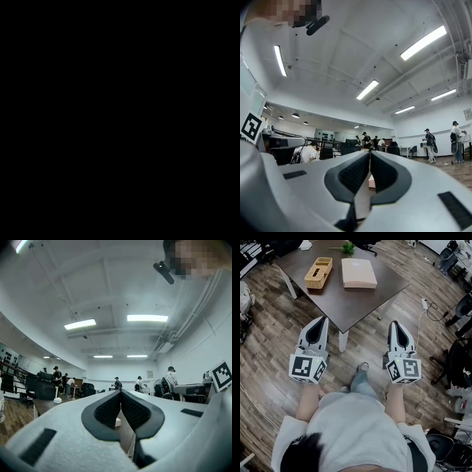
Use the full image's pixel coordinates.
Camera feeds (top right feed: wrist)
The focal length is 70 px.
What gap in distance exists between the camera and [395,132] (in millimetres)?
4932

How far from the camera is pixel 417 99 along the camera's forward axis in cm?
283.5

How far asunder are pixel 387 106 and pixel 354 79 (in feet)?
9.305

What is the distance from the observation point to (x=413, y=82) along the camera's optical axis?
2.288 metres

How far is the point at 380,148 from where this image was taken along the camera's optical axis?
4841 mm

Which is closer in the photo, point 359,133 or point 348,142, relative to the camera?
point 348,142

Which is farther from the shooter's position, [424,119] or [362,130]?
[362,130]

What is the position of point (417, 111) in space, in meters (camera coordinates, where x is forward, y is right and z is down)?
(3.626, 3.978, -0.306)

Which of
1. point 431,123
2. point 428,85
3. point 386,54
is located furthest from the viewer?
point 431,123

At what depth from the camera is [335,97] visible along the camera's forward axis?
12.693 feet

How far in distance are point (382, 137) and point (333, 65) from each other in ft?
20.228

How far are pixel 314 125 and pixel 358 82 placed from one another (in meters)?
5.006

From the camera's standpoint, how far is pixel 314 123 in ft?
19.204

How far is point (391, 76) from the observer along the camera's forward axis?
245.8 cm

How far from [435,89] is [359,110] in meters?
4.195

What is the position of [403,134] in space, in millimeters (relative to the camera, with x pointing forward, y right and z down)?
(4289, 3340, 1329)

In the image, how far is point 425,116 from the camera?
3119 mm
